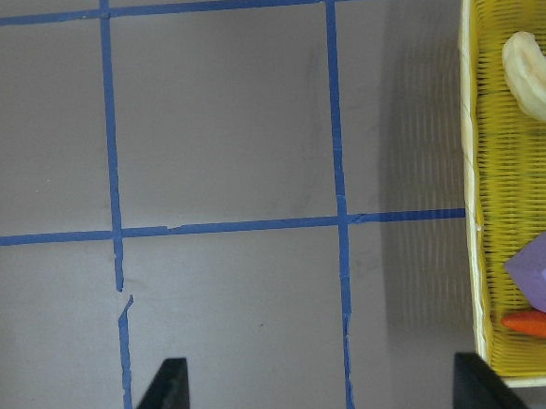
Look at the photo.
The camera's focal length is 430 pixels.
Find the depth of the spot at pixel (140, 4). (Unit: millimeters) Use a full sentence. In this image, the depth of the spot at pixel (140, 4) is roughly 472 mm.
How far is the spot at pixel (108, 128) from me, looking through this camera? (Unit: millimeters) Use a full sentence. The depth of the spot at pixel (108, 128) is 478 mm.
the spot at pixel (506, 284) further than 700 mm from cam No
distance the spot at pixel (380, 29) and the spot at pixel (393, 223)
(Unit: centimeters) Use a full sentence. The distance separating the spot at pixel (380, 29) and the spot at pixel (393, 223) is roughly 20.9 cm.
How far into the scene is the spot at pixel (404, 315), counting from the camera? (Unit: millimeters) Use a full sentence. Along the camera's viewing axis, the spot at pixel (404, 315) is 466 mm out.
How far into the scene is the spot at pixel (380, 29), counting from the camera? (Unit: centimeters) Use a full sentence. Along the camera's viewing axis, the spot at pixel (380, 29) is 45.9 cm out.
